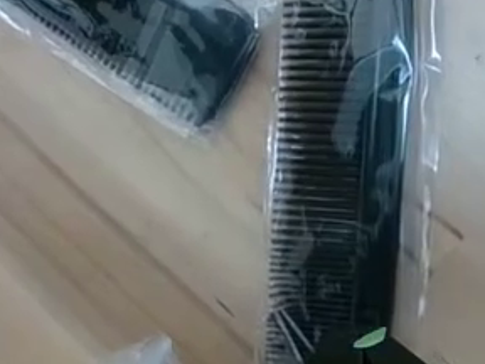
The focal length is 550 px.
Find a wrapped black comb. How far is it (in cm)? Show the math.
Pixel: (341, 169)
Edges: (270, 176), (401, 186)
Apparent span = √((401 − 270)² + (186 − 176)²) = 131 px
Actual span ≈ 3.1 cm
Distance from the camera = focal length × actual span / apparent span = 550 × 3.1 / 131 = 13.0 cm
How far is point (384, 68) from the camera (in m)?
0.119
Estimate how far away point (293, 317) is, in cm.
12.9
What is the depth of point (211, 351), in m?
0.137
